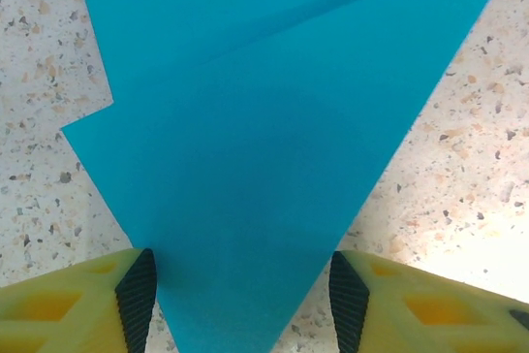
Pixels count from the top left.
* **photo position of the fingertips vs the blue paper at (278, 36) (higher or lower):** lower
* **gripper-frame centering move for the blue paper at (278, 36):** right 1.0 centimetres and up 4.9 centimetres
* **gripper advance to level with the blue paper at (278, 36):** 3.6 centimetres
